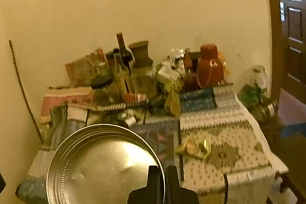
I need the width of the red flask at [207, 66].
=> About 100 millimetres across.
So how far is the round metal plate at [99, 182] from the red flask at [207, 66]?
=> About 682 millimetres apart.
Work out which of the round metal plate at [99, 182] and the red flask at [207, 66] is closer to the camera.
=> The round metal plate is closest.
